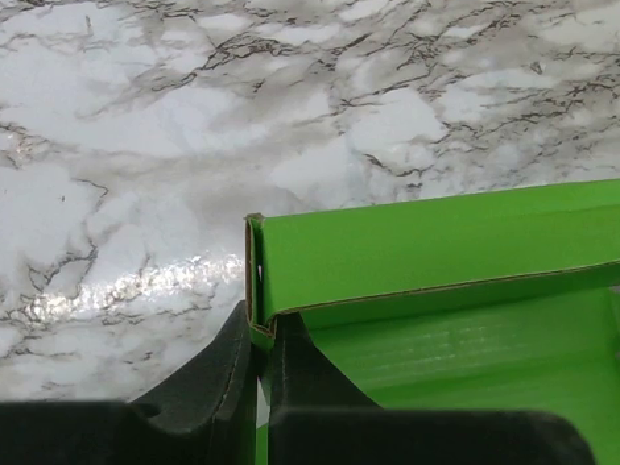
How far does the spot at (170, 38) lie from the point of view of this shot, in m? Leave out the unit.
0.241
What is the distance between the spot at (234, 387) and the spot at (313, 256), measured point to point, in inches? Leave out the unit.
1.3
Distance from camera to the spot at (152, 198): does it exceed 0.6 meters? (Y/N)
N.
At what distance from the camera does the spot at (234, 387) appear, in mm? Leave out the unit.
84
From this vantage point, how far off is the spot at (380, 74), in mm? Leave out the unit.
244
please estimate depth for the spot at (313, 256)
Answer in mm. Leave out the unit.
105
